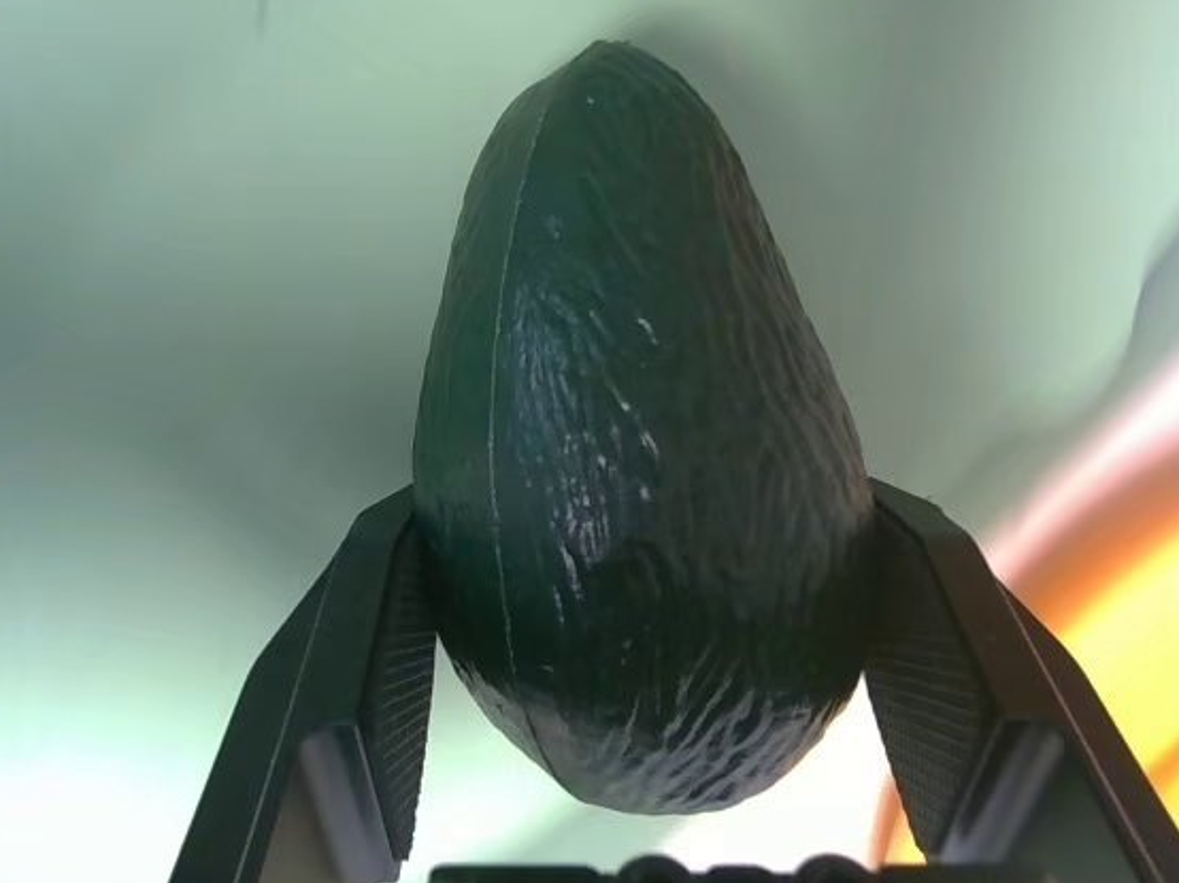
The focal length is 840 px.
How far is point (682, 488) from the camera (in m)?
0.093
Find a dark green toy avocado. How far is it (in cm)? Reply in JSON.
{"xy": [641, 486], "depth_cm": 9.3}
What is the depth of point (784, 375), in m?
0.097
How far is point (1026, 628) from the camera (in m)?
0.093
